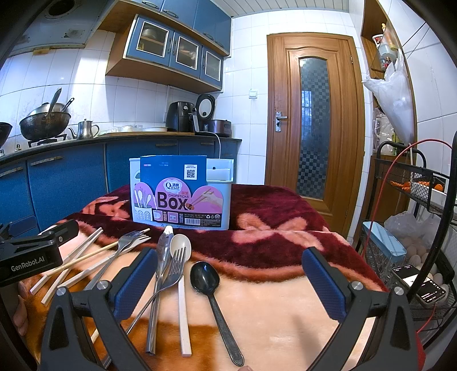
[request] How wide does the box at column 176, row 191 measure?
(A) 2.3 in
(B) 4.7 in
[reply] (B)
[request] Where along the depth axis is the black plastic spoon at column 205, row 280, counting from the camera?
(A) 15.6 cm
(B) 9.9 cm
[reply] (A)
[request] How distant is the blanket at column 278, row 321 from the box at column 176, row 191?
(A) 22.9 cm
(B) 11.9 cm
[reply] (A)
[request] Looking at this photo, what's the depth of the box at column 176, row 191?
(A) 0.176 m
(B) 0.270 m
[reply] (B)
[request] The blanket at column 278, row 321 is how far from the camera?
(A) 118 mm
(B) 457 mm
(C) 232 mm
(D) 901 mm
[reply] (A)
